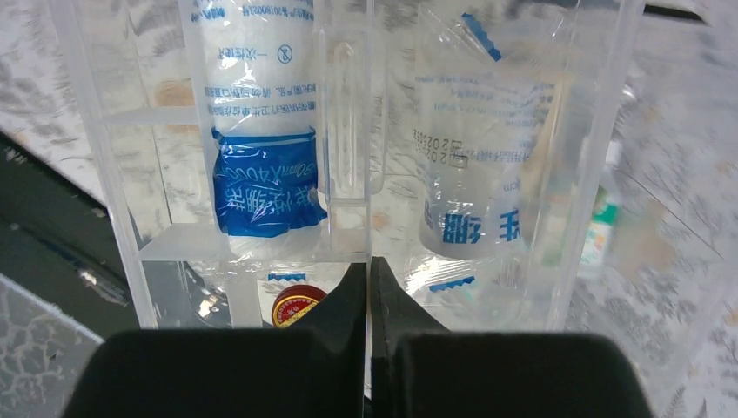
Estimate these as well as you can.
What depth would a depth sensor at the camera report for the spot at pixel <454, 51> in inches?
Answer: 10.5
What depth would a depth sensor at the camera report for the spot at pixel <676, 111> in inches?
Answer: 11.1
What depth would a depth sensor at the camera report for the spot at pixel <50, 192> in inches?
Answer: 12.6
